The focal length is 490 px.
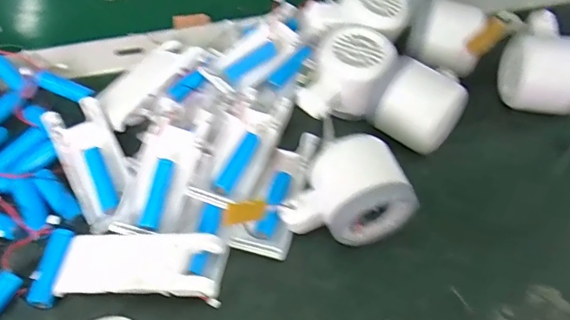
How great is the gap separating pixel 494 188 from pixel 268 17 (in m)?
0.236

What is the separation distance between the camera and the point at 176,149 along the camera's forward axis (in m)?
0.360

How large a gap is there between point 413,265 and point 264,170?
4.89 inches

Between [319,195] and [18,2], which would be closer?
[319,195]

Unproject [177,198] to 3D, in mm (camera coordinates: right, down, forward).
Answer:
(-77, 28, 349)

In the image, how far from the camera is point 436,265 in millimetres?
335

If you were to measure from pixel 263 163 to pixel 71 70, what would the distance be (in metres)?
0.195

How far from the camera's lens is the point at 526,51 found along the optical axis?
383 millimetres

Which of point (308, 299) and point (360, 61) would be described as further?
point (360, 61)

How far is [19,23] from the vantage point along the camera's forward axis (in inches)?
26.01

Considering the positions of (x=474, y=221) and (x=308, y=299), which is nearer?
(x=308, y=299)

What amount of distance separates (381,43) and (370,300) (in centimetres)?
19.3

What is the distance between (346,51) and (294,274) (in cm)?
17.2

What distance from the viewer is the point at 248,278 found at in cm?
32.7

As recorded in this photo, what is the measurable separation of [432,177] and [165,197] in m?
0.198

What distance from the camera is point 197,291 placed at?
0.300 metres

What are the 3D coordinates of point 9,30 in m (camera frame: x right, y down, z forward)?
(-0.373, -0.176, 0.664)

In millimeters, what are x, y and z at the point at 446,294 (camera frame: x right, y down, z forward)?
(107, 89, 324)

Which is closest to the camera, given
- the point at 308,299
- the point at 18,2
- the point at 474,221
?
the point at 308,299

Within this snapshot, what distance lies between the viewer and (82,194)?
347 mm

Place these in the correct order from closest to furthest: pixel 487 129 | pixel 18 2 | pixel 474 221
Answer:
pixel 474 221 → pixel 487 129 → pixel 18 2

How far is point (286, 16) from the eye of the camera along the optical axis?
431 mm

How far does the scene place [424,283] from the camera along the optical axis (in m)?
0.328
